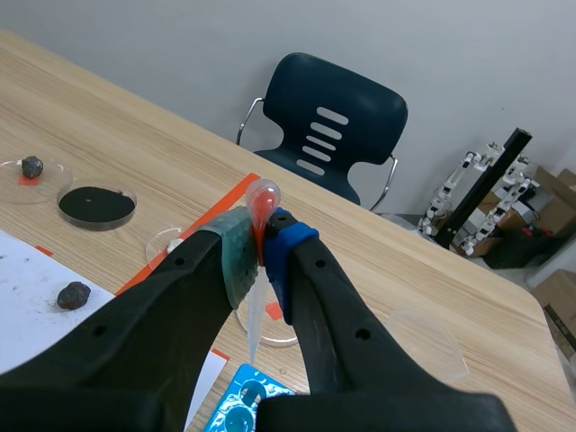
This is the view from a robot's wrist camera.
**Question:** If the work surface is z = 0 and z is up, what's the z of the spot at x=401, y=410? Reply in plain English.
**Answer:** The spot at x=401, y=410 is 29.1 cm above the work surface.

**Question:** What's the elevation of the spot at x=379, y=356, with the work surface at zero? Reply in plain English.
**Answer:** The spot at x=379, y=356 is 28.5 cm above the work surface.

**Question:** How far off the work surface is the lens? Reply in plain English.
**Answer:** The camera is 33.2 cm above the work surface.

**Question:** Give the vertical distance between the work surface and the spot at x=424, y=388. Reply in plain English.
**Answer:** Relative to the work surface, the height of the spot at x=424, y=388 is 28.8 cm.

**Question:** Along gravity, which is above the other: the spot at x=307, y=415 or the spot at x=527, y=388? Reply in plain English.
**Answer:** The one that's higher is the spot at x=307, y=415.

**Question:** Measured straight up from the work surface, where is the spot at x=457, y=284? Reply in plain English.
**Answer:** Measured up from the work surface, the spot at x=457, y=284 is at 0.0 cm.

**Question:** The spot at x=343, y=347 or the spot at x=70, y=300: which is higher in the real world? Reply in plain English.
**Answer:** The one that's higher is the spot at x=343, y=347.

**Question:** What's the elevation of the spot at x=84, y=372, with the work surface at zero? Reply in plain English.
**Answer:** Relative to the work surface, the height of the spot at x=84, y=372 is 27.6 cm.

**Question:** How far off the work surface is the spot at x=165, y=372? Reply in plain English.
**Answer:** The spot at x=165, y=372 is 25.8 cm above the work surface.

